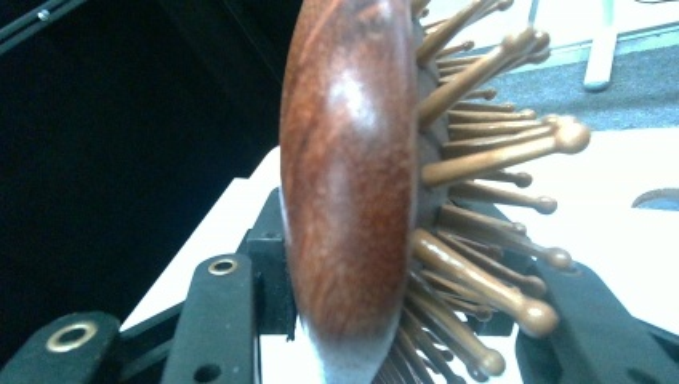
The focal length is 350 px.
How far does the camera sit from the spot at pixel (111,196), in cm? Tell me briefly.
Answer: Roughly 108.1 cm from the viewpoint.
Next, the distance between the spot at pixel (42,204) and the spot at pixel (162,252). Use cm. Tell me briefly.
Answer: Approximately 38.0 cm.
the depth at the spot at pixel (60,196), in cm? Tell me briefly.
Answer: Approximately 98.1 cm.
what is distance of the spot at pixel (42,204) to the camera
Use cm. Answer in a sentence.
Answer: It's roughly 95.2 cm from the lens.
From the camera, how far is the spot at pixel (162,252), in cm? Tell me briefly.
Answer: About 122.5 cm from the camera.
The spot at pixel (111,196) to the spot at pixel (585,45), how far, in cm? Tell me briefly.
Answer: Looks like 175.4 cm.
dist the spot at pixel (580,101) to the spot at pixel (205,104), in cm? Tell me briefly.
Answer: Approximately 131.5 cm.
